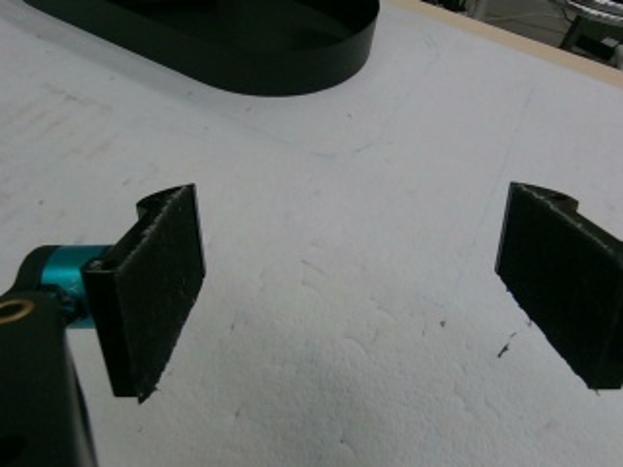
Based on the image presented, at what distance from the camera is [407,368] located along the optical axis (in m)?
0.163

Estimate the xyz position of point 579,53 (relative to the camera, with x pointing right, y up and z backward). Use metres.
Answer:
(1.081, 0.728, -1.681)

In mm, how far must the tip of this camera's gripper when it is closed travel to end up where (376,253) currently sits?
85

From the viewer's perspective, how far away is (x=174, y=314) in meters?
0.089

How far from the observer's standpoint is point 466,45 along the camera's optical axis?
32.5cm

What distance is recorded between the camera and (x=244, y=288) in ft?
0.584

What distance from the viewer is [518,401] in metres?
0.158

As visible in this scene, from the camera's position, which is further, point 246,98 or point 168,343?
point 246,98

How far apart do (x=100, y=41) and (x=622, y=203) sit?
1.105 feet

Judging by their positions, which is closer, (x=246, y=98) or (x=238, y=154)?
(x=238, y=154)

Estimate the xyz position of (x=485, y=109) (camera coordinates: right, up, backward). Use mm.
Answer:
(114, 81, -274)

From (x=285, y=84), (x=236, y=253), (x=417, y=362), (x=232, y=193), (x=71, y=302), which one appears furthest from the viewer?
(x=285, y=84)

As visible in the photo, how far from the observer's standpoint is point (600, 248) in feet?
0.250

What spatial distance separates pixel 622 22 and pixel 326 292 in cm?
93.7

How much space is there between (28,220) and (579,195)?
279mm

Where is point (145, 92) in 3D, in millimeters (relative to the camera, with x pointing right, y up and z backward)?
(-99, 84, -253)

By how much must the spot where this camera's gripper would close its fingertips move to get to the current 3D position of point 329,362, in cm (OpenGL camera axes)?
(-0.3, -4.3, -4.9)

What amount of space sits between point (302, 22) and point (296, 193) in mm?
177

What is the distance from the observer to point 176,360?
157 mm

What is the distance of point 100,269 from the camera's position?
0.069 m

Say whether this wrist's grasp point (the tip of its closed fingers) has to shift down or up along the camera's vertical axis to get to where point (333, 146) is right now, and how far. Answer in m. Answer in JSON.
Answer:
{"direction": "up", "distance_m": 0.055}

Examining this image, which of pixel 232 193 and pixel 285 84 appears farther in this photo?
pixel 285 84

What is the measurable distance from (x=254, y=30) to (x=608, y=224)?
26.1 cm

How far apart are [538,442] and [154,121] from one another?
9.26 inches

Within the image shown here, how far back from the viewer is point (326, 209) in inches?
8.24

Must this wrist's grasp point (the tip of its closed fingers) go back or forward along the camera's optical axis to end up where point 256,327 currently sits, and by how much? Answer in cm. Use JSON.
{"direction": "forward", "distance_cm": 5.5}

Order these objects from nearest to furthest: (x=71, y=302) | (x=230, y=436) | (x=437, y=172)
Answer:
(x=71, y=302), (x=230, y=436), (x=437, y=172)
